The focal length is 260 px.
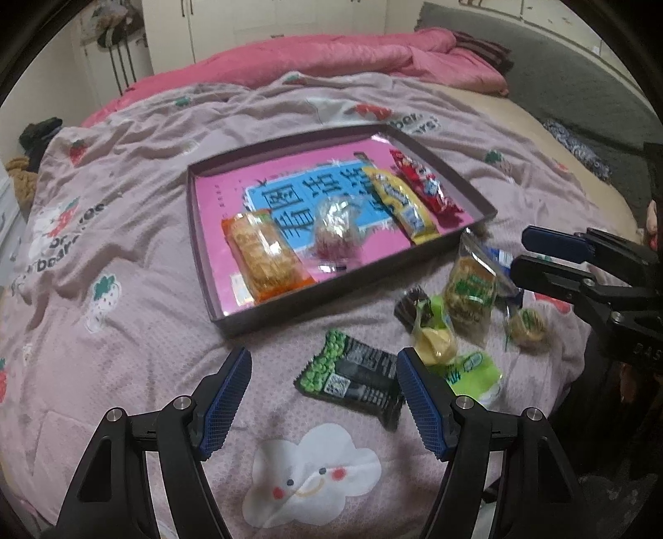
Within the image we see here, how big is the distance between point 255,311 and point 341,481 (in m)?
0.13

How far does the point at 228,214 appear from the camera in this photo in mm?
250

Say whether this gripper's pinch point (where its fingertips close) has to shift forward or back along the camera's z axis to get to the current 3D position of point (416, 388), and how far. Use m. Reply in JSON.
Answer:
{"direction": "back", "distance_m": 0.041}

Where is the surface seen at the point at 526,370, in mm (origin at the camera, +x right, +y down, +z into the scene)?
(176, 76, 165)

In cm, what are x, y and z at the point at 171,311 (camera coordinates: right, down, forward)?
(-12.8, 2.3, 18.2)

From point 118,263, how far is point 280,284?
0.20 meters

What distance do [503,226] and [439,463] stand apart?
0.27 metres

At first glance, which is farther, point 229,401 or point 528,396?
point 528,396

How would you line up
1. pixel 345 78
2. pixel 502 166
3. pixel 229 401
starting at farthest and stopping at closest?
pixel 345 78 → pixel 502 166 → pixel 229 401

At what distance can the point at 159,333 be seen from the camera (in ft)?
0.56

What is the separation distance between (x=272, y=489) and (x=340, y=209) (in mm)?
218

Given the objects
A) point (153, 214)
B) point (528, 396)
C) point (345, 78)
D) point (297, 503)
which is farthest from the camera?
point (345, 78)

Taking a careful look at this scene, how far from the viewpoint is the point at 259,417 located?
0.490ft

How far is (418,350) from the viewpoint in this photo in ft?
0.56

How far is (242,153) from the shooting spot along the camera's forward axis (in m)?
0.29

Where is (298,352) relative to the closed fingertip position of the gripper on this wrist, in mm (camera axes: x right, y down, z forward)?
(-19, 15, 49)

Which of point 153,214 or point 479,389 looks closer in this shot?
point 479,389

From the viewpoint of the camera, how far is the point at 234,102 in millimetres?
416

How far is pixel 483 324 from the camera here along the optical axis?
0.19 m

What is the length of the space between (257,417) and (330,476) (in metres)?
0.06

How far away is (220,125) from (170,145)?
3.66 inches

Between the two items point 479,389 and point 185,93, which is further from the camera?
point 185,93

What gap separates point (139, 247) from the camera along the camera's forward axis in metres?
0.22

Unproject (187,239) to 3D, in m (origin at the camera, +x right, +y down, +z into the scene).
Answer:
(-0.141, -0.046, 0.232)

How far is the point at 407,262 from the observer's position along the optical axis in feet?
0.69

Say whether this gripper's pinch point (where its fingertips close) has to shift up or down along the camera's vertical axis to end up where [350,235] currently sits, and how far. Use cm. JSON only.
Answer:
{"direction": "up", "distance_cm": 7.5}

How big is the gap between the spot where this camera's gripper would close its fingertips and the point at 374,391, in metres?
0.05
